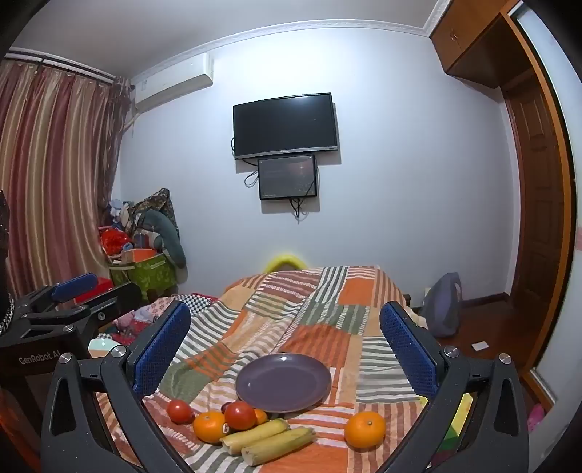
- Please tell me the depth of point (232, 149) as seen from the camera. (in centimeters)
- ~156.2 centimeters
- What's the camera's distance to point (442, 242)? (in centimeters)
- ~140.6 centimeters
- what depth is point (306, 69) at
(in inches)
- ~53.0 inches
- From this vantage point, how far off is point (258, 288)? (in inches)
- ~31.8 inches
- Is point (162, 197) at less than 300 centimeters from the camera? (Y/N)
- Y
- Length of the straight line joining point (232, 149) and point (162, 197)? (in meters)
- ~0.707 meters
